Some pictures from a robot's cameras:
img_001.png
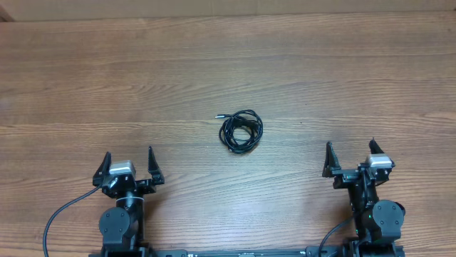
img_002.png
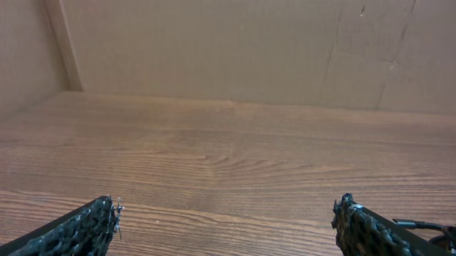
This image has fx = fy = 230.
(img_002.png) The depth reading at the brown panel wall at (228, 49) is 22.4 in.
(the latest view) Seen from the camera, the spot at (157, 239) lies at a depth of 10.6 in.
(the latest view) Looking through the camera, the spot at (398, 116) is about 22.1 in away.
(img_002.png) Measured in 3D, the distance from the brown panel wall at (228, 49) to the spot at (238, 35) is 1.6 in.
